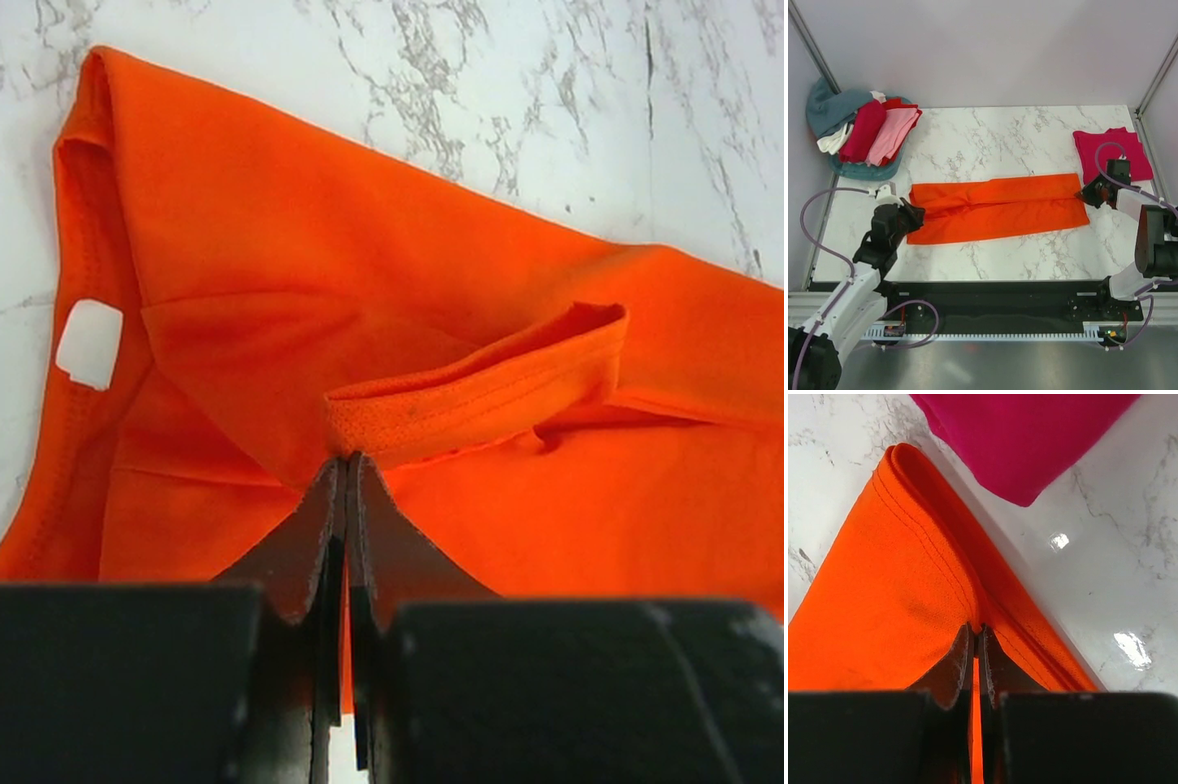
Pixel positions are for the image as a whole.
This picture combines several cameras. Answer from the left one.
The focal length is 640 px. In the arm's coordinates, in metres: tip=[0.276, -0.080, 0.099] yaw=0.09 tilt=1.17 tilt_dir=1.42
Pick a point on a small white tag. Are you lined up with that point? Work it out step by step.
Small white tag: pixel (89, 344)
Where the gripper would land if lowered vertically: (240, 495)
Error right in the image ≈ -0.051 m
Error up in the image ≈ 0.046 m
Image right, in the arm's axes = (cos(yaw), sin(yaw)) = (cos(0.09), sin(0.09)) = (0.996, 0.090)
Image up, in the arm's axes = (-sin(yaw), cos(yaw)) = (-0.090, 0.996)
Move = error right * image right + error up * image up = -0.051 * (0.996, 0.090) + 0.046 * (-0.090, 0.996) = (-0.055, 0.041) m
Target = tip + move = (0.276, -0.080) + (-0.055, 0.041) = (0.221, -0.039) m
Length of the move = sqrt((-0.055)^2 + 0.041^2) = 0.069 m
Lined up (within 0.02 m)? 0.069 >= 0.02, so no
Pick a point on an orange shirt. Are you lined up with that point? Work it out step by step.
Orange shirt: pixel (508, 278)
Where the gripper would land if lowered vertically: (240, 495)
Error right in the image ≈ 0.122 m
Error up in the image ≈ 0.101 m
Image right, in the arm's axes = (cos(yaw), sin(yaw)) = (cos(0.09), sin(0.09)) = (0.996, 0.090)
Image up, in the arm's axes = (-sin(yaw), cos(yaw)) = (-0.090, 0.996)
Move = error right * image right + error up * image up = 0.122 * (0.996, 0.090) + 0.101 * (-0.090, 0.996) = (0.112, 0.112) m
Target = tip + move = (0.276, -0.080) + (0.112, 0.112) = (0.388, 0.032) m
Length of the move = sqrt(0.112^2 + 0.112^2) = 0.158 m
Lined up (within 0.02 m)? 0.158 >= 0.02, so no
